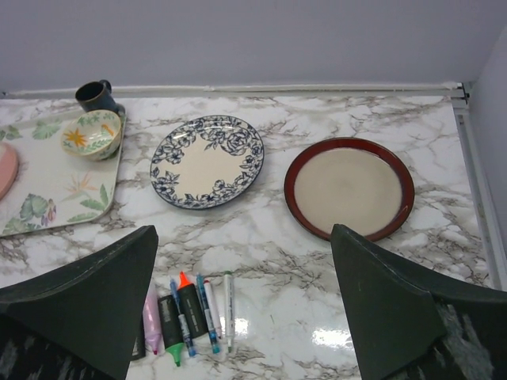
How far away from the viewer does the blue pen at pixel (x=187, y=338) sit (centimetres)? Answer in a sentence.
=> The blue pen at pixel (x=187, y=338) sits 43.4cm from the camera.
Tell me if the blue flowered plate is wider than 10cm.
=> Yes.
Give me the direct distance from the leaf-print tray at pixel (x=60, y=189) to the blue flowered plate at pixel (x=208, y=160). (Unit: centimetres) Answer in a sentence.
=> A string stretched from the leaf-print tray at pixel (x=60, y=189) to the blue flowered plate at pixel (x=208, y=160) would measure 30.7cm.
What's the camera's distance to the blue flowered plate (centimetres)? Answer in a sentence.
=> The blue flowered plate sits 59.4cm from the camera.
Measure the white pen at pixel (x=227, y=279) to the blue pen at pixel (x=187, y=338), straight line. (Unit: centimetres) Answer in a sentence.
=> The white pen at pixel (x=227, y=279) and the blue pen at pixel (x=187, y=338) are 9.8cm apart.
